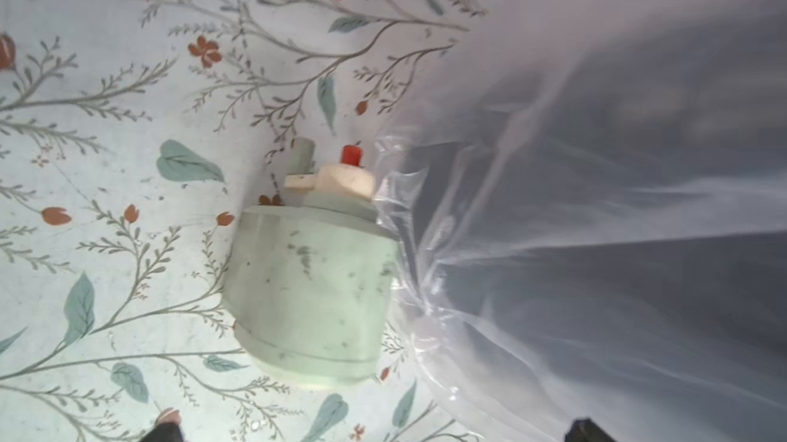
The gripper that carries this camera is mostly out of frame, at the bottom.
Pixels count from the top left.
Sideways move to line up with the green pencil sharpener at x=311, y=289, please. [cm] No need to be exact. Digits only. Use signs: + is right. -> -3
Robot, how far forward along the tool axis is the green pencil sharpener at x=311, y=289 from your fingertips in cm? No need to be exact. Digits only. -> 6
